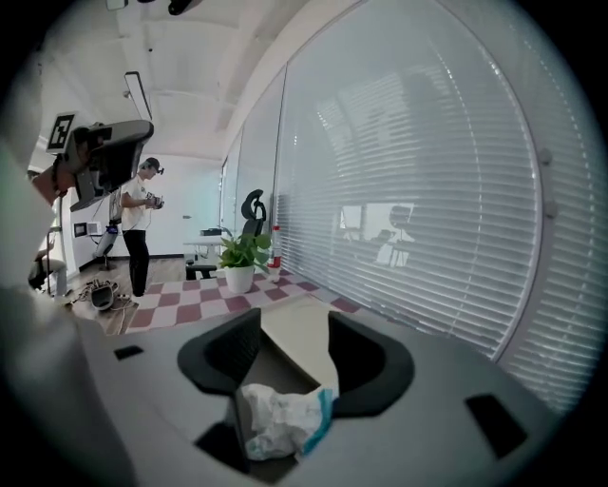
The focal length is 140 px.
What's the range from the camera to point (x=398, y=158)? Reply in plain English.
The distance between the camera and point (x=398, y=158) comes out to 33.0 cm.

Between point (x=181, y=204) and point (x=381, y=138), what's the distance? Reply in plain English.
The vector from point (x=181, y=204) to point (x=381, y=138) has a length of 399.7 cm.

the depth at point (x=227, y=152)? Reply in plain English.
Point (x=227, y=152) sits 253.8 cm from the camera.

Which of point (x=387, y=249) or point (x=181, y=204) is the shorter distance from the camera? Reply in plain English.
Of the two, point (x=387, y=249) and point (x=181, y=204), the one nearest the camera is point (x=387, y=249).

